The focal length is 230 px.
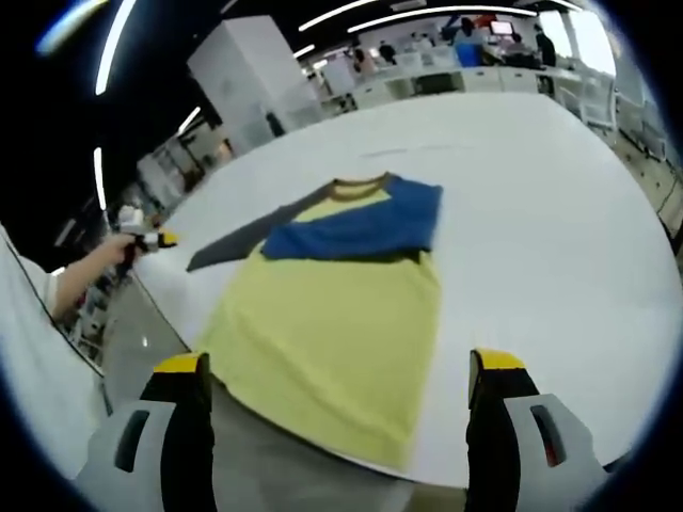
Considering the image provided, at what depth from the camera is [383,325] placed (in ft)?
0.760

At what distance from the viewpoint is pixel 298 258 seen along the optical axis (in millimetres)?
369

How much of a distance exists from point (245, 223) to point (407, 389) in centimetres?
54.0

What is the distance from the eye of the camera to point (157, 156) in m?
3.934

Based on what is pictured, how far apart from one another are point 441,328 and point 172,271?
789 millimetres

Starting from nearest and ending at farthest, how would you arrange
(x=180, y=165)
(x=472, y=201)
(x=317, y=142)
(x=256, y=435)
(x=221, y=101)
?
(x=256, y=435) → (x=472, y=201) → (x=317, y=142) → (x=221, y=101) → (x=180, y=165)

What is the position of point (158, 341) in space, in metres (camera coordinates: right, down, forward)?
(-0.440, 0.211, 0.395)

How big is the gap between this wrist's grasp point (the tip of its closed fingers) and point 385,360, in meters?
0.098

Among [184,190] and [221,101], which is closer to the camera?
[221,101]

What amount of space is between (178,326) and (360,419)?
0.436 metres

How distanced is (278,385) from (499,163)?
505mm

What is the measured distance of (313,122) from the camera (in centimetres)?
277.7

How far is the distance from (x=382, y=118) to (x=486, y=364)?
0.870 metres

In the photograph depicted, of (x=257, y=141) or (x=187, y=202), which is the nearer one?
(x=187, y=202)

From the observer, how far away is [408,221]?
12.38 inches

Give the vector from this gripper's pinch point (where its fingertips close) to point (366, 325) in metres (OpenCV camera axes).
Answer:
(0.020, 0.022, 0.113)

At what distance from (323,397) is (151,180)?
6324mm

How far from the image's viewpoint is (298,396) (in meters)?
0.212

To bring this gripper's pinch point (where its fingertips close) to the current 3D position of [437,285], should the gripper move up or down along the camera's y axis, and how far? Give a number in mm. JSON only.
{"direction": "up", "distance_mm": 23}

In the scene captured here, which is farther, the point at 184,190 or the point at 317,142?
the point at 184,190

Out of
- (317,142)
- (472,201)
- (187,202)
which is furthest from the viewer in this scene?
(187,202)

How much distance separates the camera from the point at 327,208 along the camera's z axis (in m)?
0.434

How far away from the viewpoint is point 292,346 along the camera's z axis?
10.22 inches

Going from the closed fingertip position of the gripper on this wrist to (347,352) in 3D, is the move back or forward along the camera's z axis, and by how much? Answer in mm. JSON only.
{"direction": "forward", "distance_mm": 101}

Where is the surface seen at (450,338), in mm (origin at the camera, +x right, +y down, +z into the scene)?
(109, 81, 191)

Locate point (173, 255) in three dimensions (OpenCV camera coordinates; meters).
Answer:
(-0.655, -0.002, 0.729)

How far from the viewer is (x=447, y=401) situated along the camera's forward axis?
6.00 inches
